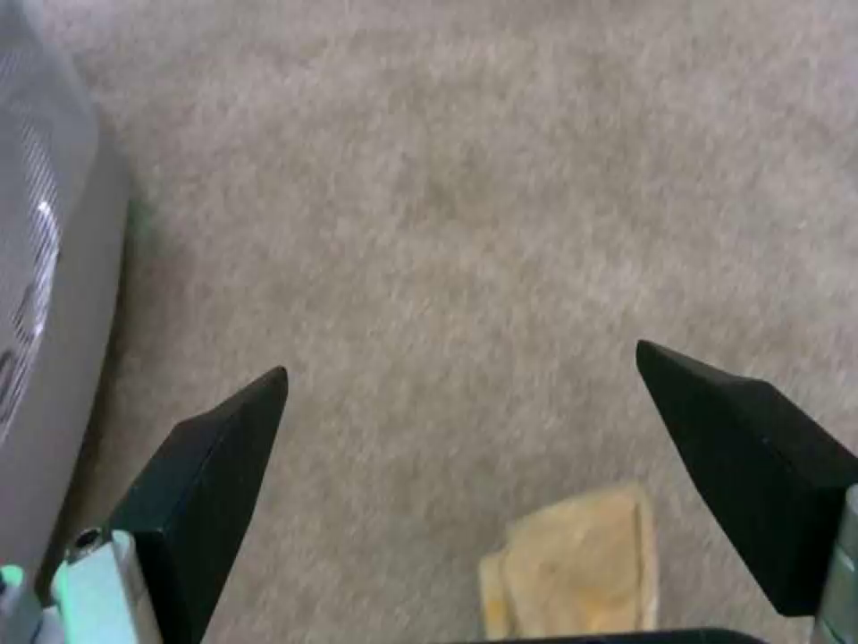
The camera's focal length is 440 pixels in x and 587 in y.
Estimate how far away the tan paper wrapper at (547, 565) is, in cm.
18.3
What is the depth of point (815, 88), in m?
0.32
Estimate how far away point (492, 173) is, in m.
0.30
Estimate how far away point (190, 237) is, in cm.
29.4
